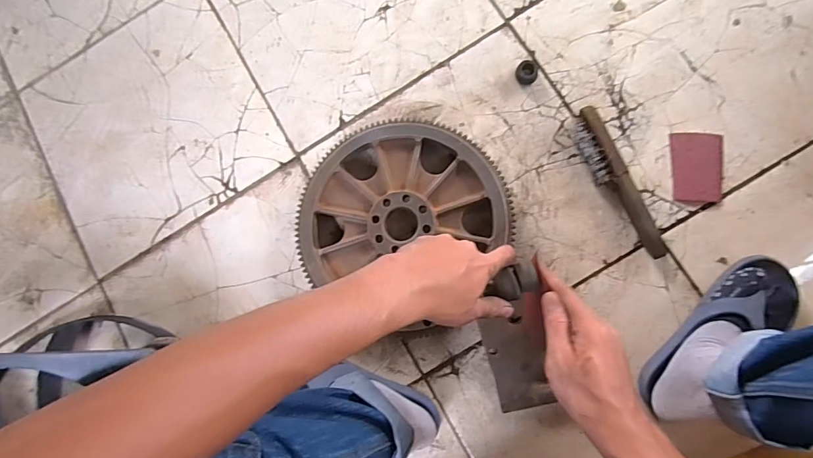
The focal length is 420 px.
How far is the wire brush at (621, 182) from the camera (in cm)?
61.1
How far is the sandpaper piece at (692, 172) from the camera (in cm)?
61.5
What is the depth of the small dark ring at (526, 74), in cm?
65.0
